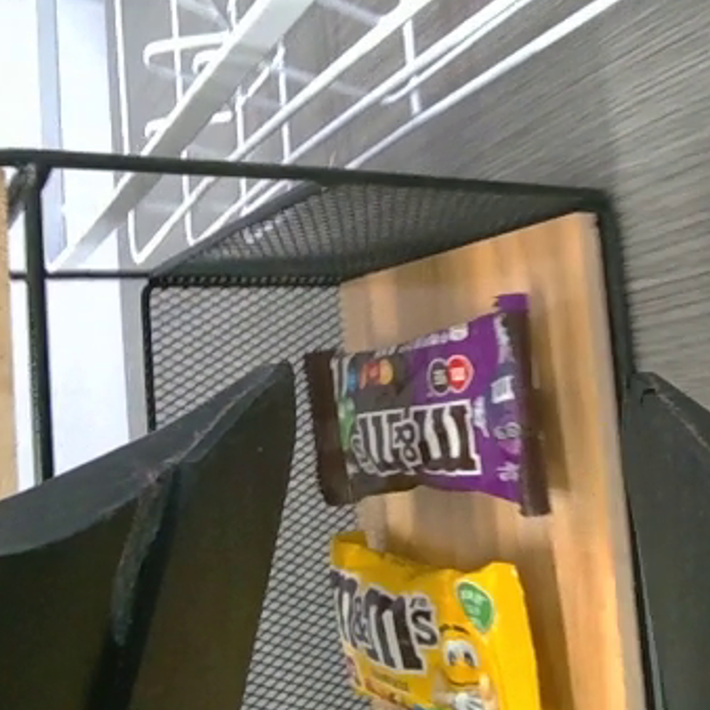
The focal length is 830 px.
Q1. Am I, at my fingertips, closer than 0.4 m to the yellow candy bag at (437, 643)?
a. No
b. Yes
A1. b

